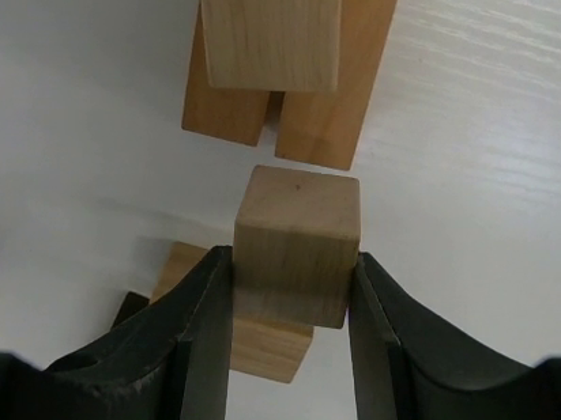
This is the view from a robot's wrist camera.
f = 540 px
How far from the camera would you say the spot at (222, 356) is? 120 millimetres
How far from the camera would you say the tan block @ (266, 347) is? 196 millimetres
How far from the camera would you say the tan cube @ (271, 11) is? 112 millimetres
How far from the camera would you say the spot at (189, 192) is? 196 millimetres
